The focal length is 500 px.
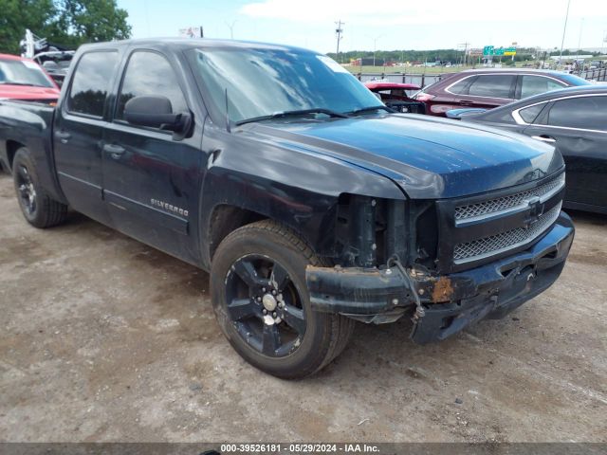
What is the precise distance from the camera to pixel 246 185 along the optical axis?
8.75 feet

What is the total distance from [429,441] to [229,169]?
1726 mm

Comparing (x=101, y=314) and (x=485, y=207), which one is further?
(x=101, y=314)

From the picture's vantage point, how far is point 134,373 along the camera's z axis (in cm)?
287

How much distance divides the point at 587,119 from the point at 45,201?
19.0 feet

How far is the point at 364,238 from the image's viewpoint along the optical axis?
2303 mm

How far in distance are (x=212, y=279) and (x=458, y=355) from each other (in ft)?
5.22

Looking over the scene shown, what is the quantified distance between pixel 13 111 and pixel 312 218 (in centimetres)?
418

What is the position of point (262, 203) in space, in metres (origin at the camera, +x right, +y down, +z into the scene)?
(-0.21, -0.13, 2.59)

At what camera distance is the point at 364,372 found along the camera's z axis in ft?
9.62

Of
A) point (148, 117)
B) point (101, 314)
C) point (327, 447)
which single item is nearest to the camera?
point (327, 447)

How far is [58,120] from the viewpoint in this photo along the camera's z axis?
14.3 ft

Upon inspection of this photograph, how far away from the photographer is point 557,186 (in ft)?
10.2

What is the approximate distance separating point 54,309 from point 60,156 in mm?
1477

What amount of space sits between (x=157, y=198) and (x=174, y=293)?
0.90 meters

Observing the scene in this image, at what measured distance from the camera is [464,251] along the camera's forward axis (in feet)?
7.99

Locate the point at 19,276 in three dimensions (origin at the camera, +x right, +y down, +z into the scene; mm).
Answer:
(-2360, 406, 4148)

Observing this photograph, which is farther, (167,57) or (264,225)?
(167,57)

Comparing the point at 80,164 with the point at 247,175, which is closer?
the point at 247,175

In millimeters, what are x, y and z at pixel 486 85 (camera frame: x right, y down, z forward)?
(3077, -2390, 8414)

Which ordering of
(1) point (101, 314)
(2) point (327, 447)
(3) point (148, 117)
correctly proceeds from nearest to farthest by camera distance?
(2) point (327, 447), (3) point (148, 117), (1) point (101, 314)

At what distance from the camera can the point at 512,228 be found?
8.50ft

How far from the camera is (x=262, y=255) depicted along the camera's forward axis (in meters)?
2.67
